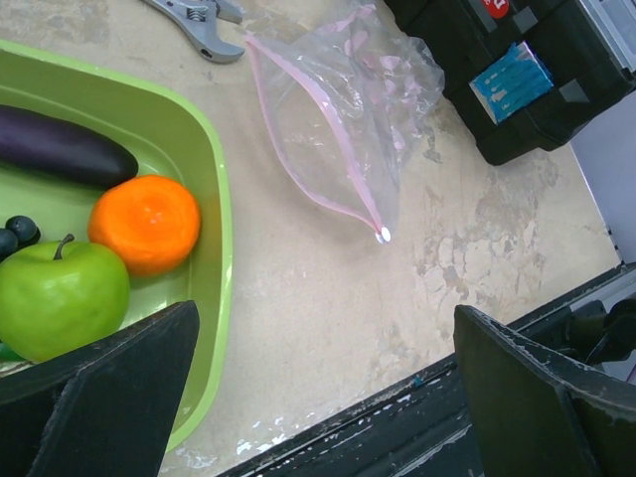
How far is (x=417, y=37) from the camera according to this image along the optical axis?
57.8cm

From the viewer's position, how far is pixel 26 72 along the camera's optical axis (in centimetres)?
32.0

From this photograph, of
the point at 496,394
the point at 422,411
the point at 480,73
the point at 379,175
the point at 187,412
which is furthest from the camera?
the point at 480,73

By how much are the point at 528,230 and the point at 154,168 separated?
51.9cm

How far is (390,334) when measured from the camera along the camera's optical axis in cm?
46.6

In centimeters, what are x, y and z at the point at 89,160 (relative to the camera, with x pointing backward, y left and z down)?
(-34.2, 17.6, -6.0)

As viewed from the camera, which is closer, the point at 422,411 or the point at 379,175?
the point at 379,175

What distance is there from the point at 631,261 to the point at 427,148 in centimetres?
49.4

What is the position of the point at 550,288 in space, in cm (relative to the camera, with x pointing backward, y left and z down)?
(-60.7, -34.2, 7.4)

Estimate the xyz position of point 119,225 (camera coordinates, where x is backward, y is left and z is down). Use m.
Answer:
(-0.321, 0.144, -0.010)

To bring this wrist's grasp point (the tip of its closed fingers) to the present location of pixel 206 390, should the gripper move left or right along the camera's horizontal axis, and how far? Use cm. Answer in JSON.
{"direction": "left", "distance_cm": 7.8}

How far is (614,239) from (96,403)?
91.7cm

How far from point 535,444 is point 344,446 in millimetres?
358

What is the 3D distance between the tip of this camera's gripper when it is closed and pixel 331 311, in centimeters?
29.9

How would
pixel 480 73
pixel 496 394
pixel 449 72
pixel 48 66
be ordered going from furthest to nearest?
pixel 449 72 > pixel 480 73 > pixel 48 66 > pixel 496 394

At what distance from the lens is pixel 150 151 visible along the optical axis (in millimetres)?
393

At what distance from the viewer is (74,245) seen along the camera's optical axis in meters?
0.295

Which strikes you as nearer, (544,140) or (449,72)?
(544,140)

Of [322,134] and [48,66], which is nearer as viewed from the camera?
[48,66]

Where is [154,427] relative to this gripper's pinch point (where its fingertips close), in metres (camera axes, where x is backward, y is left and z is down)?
(0.031, 0.046, 0.026)

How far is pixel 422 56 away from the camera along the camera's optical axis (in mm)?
580

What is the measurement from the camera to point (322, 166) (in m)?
0.489

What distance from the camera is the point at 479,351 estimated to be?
11.6 cm

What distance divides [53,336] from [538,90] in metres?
0.542

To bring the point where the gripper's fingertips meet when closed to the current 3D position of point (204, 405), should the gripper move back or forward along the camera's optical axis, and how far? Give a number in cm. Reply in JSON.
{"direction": "forward", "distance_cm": 14.3}

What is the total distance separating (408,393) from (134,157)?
357 mm

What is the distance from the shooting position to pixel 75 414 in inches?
3.31
